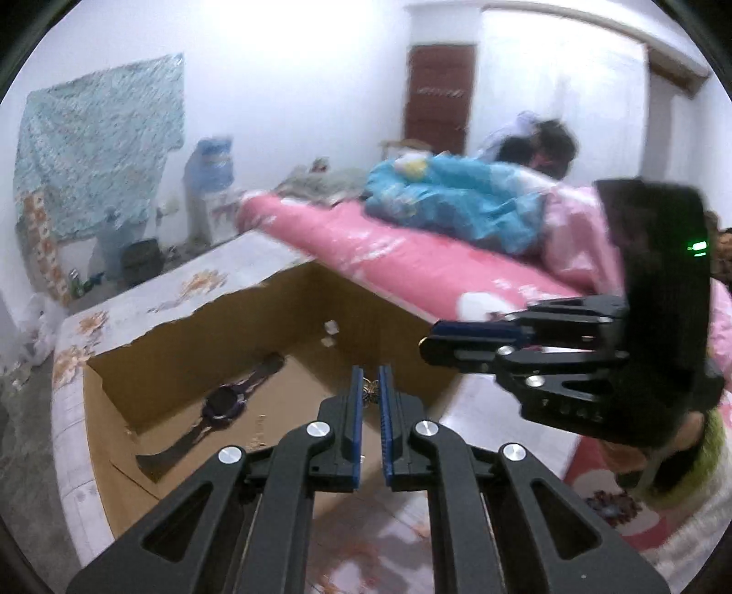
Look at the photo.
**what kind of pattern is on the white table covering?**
It has a printed floral pattern in brownish-orange tones.

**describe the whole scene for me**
A gripper with dark jaws and blue tips is over an open cardboard box holding a black watch, on a table with a floral cover. A second black gripper device is held by a hand on the right. Behind are a bed with pink bedding and a blue bundle, a blue water jug, a cloth hung on a white wall and a brown door.

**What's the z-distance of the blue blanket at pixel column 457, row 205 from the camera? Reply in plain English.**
About 63.7 cm from the camera.

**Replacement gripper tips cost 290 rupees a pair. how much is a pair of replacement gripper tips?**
A pair costs 290 rupees.

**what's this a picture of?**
A gripper's view of an open cardboard box with a black watch in it, on a table in a bedroom, with another gripper held at the right.

